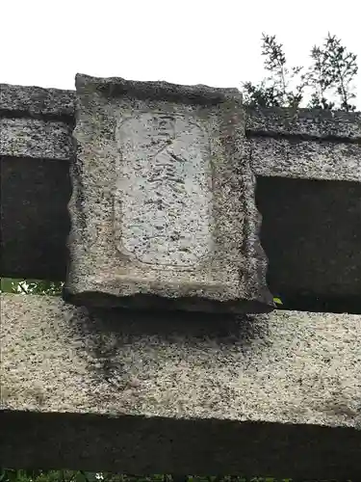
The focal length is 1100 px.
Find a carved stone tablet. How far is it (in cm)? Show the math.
Position in the image: (164, 200)
Edges: (133, 82), (193, 309)
Size in pixels = √((193 - 133)² + (309 - 82)²) = 235 px
Physical size ≈ 60.0 cm
Distance = focal length × physical size / size in pixels = 1100 × 60.0 / 235 = 280.9 cm
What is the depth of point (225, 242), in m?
2.77
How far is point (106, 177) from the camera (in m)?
2.81
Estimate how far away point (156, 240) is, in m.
2.75
